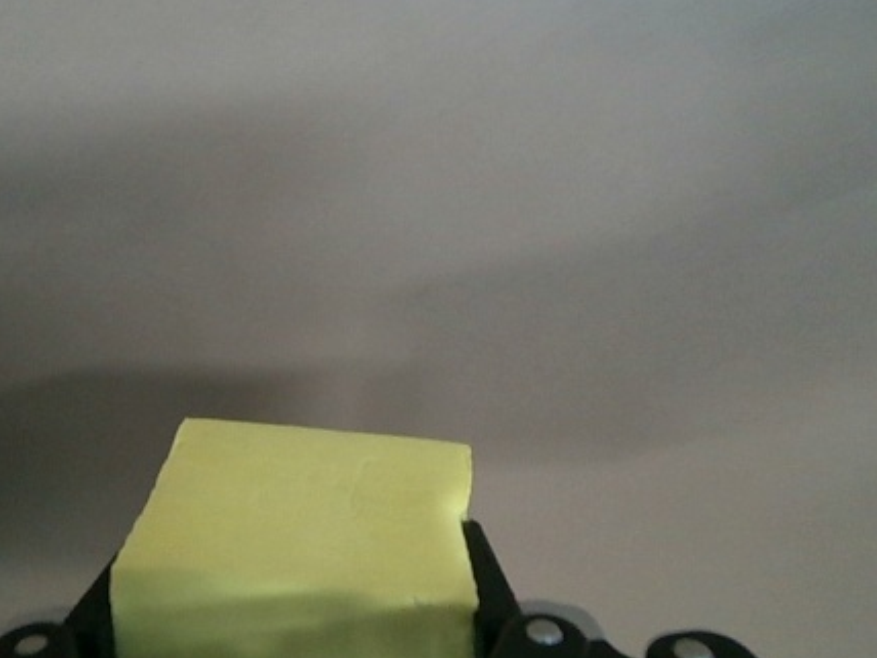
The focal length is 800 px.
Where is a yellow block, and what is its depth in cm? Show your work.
Location: (296, 587)
Endpoints: (113, 586), (472, 586)
Apparent span = 472 - 113 = 359 px
True span ≈ 5.6 cm
Distance from the camera = focal length · true span / apparent span = 800 · 5.6 / 359 = 12.5 cm
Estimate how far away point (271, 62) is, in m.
0.23
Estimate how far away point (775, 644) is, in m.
0.31
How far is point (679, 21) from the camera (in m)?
0.24
